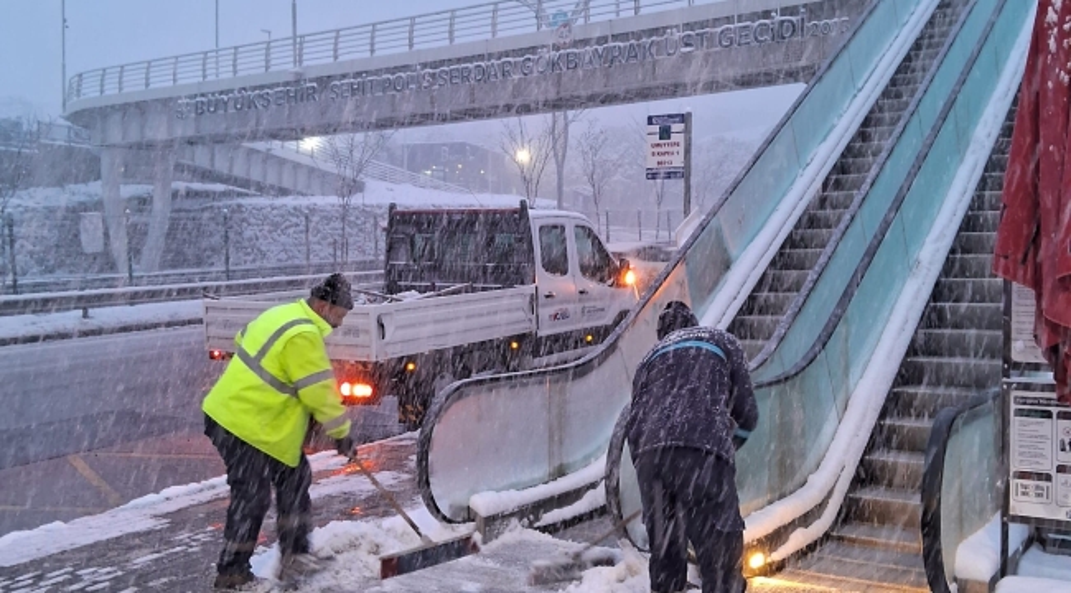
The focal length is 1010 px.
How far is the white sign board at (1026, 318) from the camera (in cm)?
446.1
